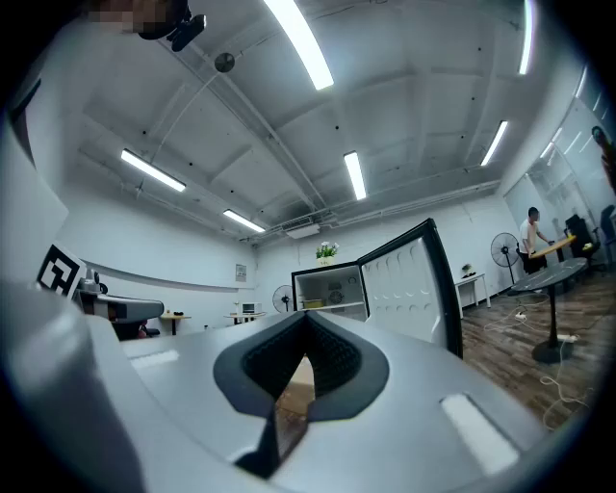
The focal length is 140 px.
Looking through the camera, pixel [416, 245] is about 0.4 m away.
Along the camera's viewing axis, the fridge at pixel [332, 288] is 0.9 m out.
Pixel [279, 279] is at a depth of 4.6 m.
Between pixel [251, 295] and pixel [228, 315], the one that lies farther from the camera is pixel [251, 295].
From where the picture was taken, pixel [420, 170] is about 3.1 m away.
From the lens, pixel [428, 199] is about 2.9 m away.
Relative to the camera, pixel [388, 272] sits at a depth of 0.5 m.
